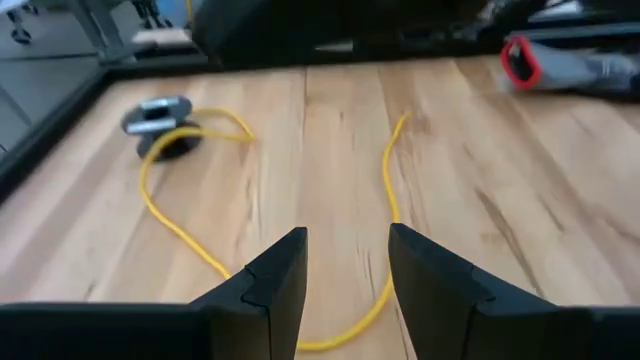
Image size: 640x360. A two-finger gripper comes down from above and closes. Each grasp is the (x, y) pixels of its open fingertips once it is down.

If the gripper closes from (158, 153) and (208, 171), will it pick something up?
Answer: Yes

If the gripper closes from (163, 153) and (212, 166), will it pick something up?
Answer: Yes

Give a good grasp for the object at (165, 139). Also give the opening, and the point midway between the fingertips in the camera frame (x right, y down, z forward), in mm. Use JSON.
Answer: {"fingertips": [[160, 152], [172, 186]], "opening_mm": 52, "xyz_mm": [-138, -13, 286]}

